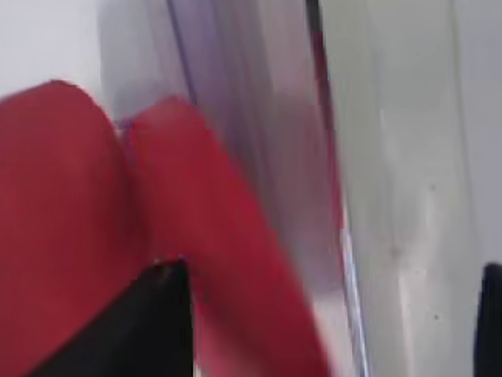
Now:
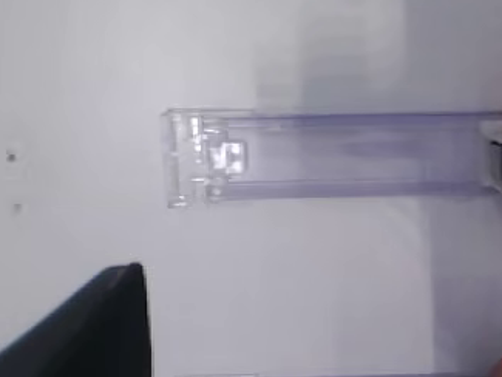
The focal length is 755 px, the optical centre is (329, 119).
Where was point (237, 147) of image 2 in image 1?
out of view
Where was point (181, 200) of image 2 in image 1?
out of view
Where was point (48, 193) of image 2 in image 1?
out of view
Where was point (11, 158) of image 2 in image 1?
out of view
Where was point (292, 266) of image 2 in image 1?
out of view
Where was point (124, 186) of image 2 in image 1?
out of view
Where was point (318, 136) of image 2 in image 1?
out of view
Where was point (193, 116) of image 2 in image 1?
out of view
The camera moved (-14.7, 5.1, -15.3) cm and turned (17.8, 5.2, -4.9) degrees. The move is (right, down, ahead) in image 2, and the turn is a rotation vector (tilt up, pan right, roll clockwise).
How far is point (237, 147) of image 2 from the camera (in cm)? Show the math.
In image 1: out of view, so can't triangulate
Depth by eye: about 30.4 cm
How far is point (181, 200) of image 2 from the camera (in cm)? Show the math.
In image 1: out of view, so can't triangulate
Depth by eye: about 30.7 cm
